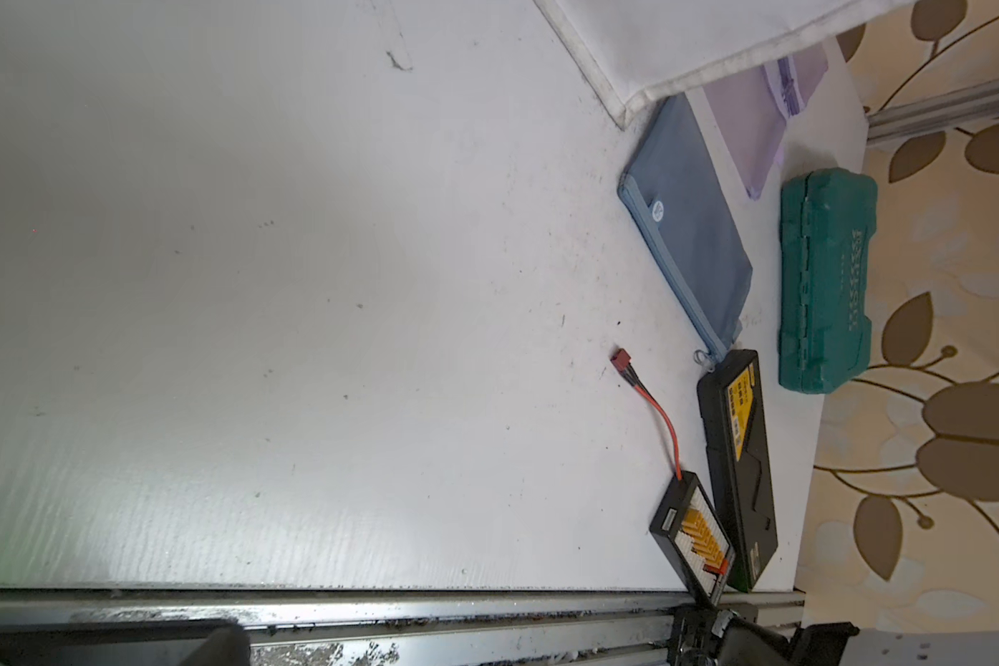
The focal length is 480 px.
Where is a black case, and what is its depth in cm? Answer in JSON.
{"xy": [741, 479], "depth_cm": 50.1}
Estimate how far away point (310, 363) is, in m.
0.236
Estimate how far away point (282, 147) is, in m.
0.221
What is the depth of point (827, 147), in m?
0.654
